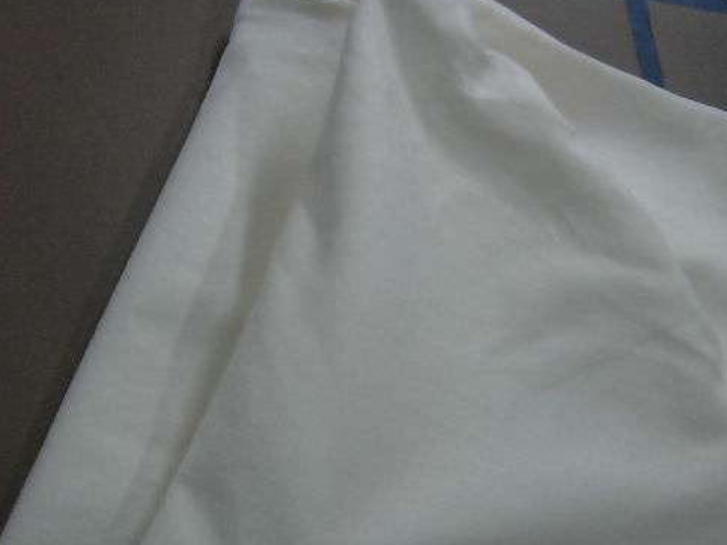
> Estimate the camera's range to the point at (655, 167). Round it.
0.24 m
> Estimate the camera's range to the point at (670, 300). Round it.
0.21 m
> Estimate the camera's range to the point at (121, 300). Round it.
0.17 m
